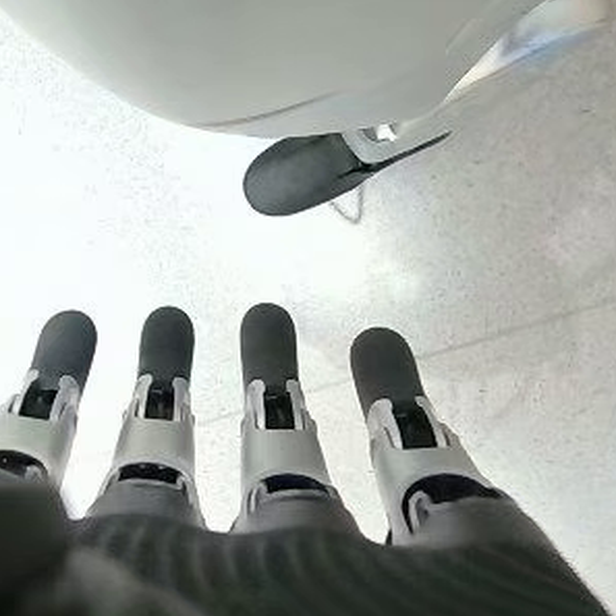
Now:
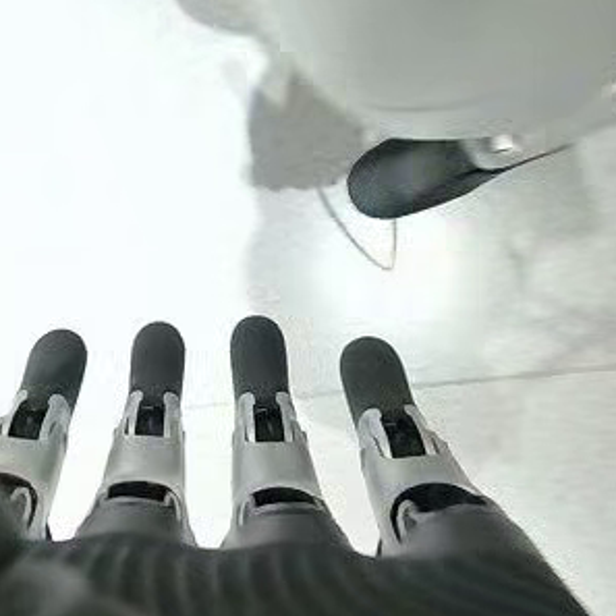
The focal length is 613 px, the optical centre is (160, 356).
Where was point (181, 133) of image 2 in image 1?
[8, 188]
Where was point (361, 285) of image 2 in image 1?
[208, 291]
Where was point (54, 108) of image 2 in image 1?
out of view
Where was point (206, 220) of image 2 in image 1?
[52, 263]
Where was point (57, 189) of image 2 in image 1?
out of view
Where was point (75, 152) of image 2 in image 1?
out of view
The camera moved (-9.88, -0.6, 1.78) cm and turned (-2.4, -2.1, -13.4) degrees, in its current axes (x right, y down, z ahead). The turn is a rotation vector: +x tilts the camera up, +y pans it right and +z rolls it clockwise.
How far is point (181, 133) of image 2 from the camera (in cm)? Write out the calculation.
Match in image 1: (8, 188)
Lens distortion: small
Corrected for the turn = (8, 188) rotated by (2.4, 2.1, 13.4) degrees = (76, 133)
Disparity in x = 76 − 181 = -105 px
Pixels from centre = 76 − 160 = -84 px
Depth = (focal length × move right − pixels from centre × move ahead) ÷ disparity = (613 × (-9.88) − (-84) × 1.78) ÷ (-105) = (-6056.44 − (-149.52)) ÷ (-105) = -5906.92 ÷ (-105) = 56.3 cm
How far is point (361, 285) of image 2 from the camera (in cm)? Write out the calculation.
Match in image 1: (208, 291)
Lens distortion: small
Corrected for the turn = (208, 291) rotated by (2.4, 2.1, 13.4) degrees = (248, 280)
Disparity in x = 248 − 361 = -113 px
Pixels from centre = 248 − 160 = 88 px
Depth = (focal length × move right − pixels from centre × move ahead) ÷ disparity = (613 × (-9.88) − 88 × 1.78) ÷ (-113) = (-6056.44 − 156.64) ÷ (-113) = -6213.08 ÷ (-113) = 55.0 cm
